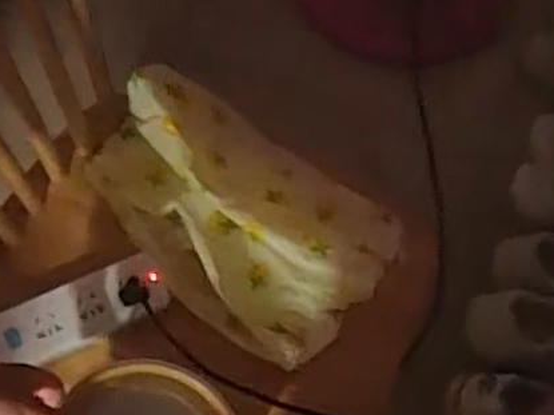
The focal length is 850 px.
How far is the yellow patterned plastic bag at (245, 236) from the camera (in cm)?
83.7
